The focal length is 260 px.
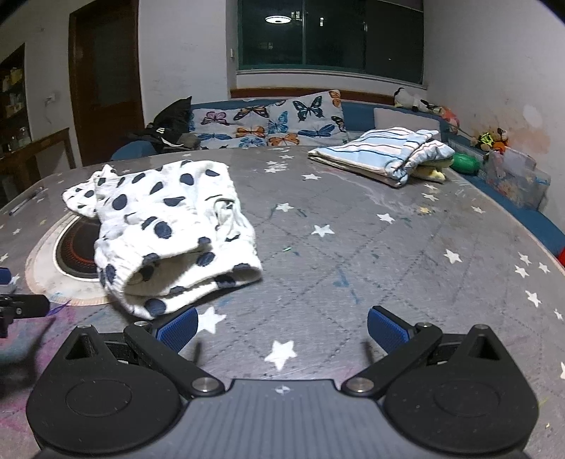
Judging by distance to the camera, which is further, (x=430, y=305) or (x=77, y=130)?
(x=77, y=130)

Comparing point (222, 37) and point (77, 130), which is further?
point (77, 130)

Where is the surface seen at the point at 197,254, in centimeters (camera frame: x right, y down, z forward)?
(-7.1, 0.9, 21.3)

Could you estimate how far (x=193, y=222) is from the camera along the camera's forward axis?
21.6cm

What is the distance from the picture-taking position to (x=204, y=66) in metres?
1.72

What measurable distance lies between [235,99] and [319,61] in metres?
1.16

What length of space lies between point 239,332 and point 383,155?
1.211 feet

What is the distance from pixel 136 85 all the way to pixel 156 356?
2.52 meters

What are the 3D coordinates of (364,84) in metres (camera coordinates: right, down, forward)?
(0.839, -1.618, 2.215)

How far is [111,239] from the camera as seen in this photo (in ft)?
0.67

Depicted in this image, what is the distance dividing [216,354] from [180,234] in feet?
0.33

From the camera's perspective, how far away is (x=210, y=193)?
0.30 meters

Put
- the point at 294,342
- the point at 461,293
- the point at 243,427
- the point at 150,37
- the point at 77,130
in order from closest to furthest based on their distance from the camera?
1. the point at 243,427
2. the point at 294,342
3. the point at 461,293
4. the point at 150,37
5. the point at 77,130

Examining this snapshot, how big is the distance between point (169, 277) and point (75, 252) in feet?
0.59

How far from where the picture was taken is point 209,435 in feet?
0.14

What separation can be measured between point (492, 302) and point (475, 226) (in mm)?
155

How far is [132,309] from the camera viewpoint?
0.16m

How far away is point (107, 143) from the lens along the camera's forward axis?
2065 millimetres

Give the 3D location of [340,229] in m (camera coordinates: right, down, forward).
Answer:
(0.063, -0.016, 0.280)

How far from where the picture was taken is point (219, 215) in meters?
0.26

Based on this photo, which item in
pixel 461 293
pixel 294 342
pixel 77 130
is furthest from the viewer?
pixel 77 130

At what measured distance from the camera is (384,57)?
7.199 feet
